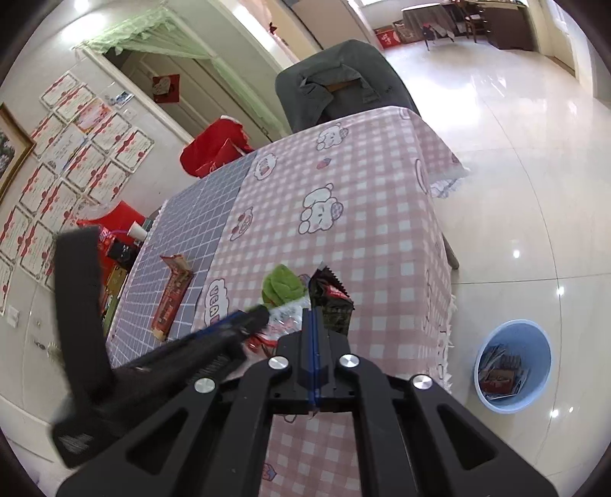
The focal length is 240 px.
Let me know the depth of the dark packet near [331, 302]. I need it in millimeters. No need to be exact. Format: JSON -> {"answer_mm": 136}
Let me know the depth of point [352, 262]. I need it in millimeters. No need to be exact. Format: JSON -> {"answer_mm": 231}
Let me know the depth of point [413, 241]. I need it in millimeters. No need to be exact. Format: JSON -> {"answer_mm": 203}
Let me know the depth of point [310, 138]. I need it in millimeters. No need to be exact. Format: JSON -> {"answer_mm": 419}
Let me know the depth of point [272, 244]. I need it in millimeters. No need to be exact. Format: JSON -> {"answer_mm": 316}
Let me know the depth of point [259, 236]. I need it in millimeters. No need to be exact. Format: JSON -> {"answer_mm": 343}
